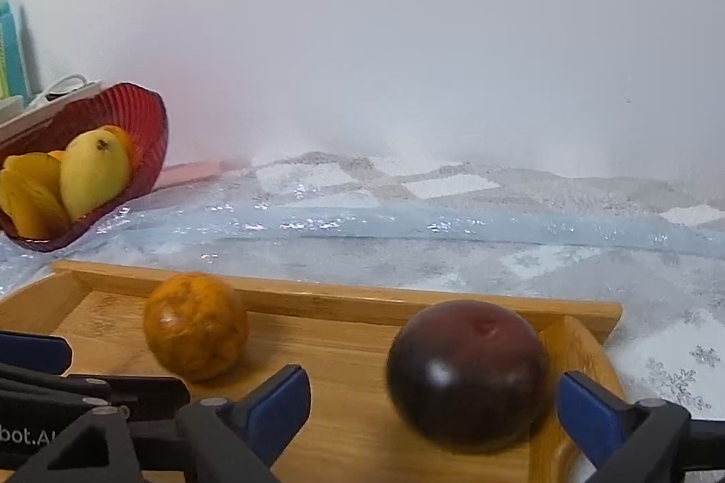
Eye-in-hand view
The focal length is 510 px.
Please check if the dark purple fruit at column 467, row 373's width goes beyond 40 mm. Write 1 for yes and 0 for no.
1
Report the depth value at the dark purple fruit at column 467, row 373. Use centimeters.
17.6 cm
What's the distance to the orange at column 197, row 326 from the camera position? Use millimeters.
208 mm
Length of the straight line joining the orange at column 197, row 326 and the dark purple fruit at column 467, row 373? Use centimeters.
12.3 cm
